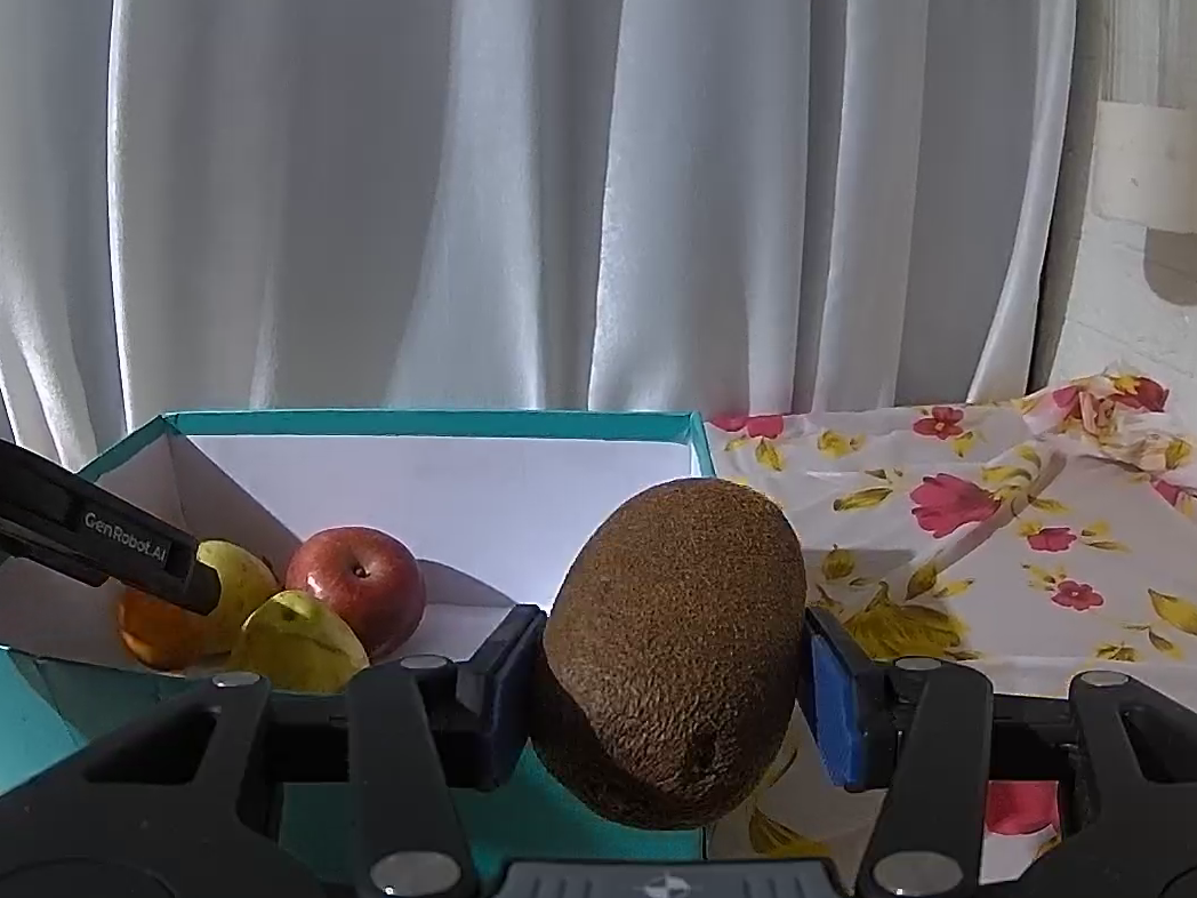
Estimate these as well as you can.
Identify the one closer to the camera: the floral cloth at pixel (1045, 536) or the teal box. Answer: teal box
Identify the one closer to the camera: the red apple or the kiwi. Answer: kiwi
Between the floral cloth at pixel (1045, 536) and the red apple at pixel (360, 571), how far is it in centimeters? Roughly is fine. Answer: 40
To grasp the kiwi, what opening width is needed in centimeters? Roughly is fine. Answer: 4
